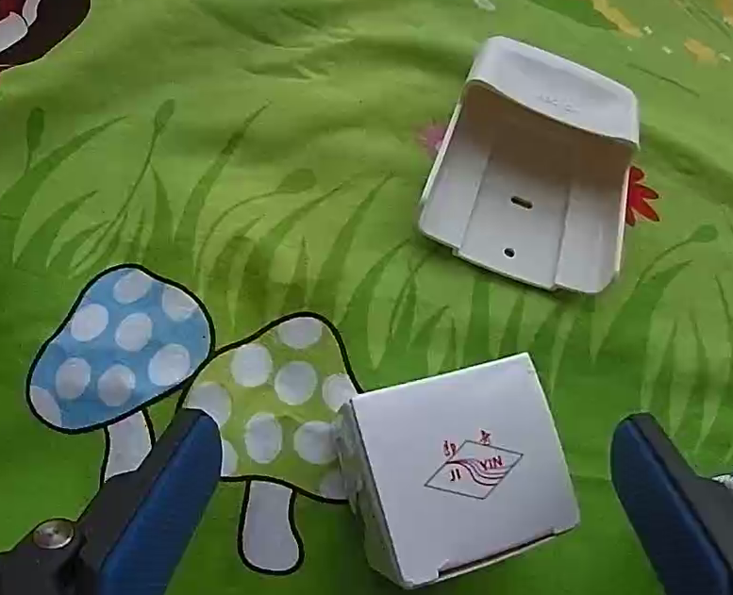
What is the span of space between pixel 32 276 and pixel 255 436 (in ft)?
0.262

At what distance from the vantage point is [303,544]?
0.456 feet

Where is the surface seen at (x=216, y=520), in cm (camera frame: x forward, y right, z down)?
(13.6, -3.8, 5.6)

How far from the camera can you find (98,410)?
0.138 meters

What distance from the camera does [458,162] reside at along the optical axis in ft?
0.596

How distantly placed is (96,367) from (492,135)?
14.0cm

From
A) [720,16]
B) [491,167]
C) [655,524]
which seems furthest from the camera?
[720,16]

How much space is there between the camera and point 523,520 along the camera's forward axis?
0.355ft

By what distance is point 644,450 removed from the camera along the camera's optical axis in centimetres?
9.6

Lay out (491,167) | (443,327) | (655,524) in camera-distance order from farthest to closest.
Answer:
(491,167) > (443,327) > (655,524)

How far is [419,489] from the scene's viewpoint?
107mm

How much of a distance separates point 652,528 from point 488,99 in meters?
0.139

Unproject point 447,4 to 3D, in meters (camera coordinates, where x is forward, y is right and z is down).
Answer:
(0.224, 0.033, -0.124)

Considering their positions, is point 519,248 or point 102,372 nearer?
point 102,372

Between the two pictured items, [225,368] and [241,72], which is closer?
[225,368]

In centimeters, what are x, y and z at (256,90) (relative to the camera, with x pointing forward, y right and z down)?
(19.3, -4.0, -7.2)

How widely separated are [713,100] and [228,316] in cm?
23.1

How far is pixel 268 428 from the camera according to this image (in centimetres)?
14.8

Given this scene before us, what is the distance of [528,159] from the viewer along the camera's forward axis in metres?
0.185

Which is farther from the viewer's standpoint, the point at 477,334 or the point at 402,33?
the point at 402,33

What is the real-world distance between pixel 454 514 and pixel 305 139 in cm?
12.9

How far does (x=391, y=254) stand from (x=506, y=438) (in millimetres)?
75

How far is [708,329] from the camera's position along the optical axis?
175 millimetres
